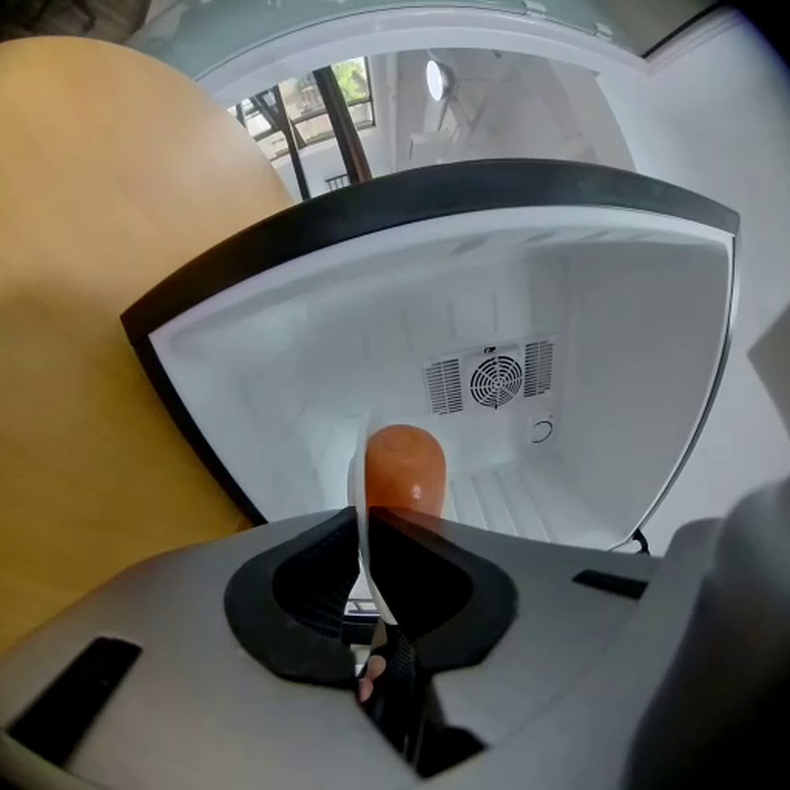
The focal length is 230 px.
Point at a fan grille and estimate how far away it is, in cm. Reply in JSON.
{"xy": [497, 375], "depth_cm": 32.4}
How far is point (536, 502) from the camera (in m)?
0.306
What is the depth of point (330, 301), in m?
0.292
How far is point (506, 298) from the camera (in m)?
0.269
